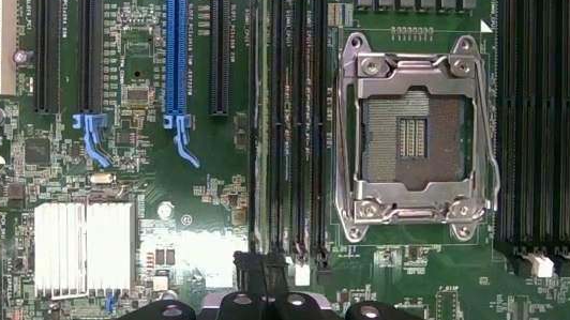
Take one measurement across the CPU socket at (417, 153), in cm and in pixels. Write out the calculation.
Physical size ~ 8.4 cm
Edge pixels: (417, 55), (417, 223)
Size in the image = 223 - 55 = 168 px
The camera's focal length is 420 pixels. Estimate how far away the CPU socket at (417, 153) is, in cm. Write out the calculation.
Distance = focal length * physical size / size in the image = 420 * 8.4 / 168 = 21.0 cm
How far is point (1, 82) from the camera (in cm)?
19.2
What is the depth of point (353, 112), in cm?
21.0
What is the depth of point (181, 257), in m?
0.209
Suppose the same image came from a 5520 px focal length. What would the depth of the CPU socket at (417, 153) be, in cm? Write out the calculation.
Distance = focal length * physical size / size in the image = 5520 * 8.4 / 168 = 276.0 cm
